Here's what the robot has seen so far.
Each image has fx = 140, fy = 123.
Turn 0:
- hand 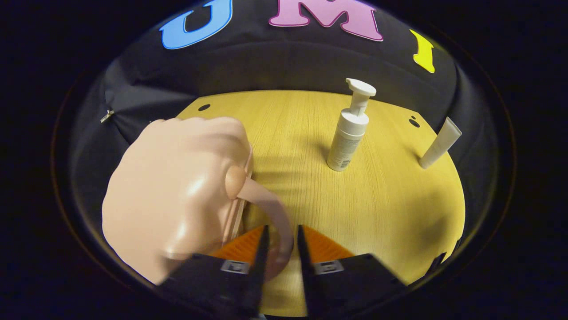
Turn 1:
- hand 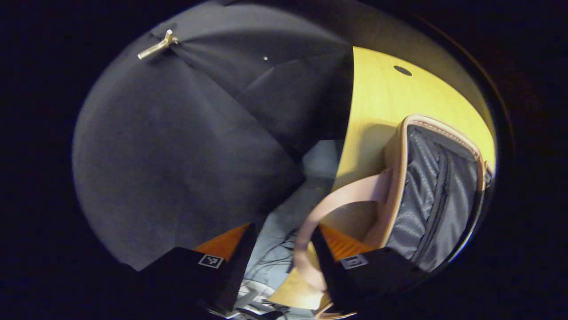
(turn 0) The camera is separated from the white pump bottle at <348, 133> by 19.6 cm.
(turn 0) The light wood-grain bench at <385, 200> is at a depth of 23.1 cm.
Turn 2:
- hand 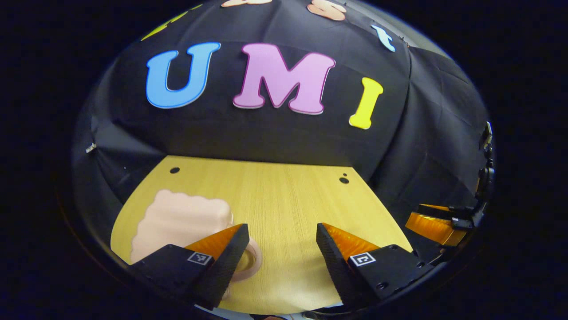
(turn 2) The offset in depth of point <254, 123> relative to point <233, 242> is 45.7 cm.
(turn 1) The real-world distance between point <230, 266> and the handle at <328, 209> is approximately 10.0 cm.
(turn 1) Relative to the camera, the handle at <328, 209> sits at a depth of 12.4 cm.
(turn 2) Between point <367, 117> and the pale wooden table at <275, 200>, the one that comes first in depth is the pale wooden table at <275, 200>.
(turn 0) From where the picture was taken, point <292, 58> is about 35.1 cm away.
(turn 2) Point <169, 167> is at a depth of 54.1 cm.
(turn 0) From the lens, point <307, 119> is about 39.3 cm away.
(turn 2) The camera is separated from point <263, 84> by 44.0 cm.
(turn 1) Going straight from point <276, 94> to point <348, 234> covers 38.0 cm.
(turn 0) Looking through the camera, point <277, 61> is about 36.8 cm away.
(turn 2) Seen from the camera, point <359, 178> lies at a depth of 76.7 cm.
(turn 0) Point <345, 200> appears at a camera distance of 24.2 cm.
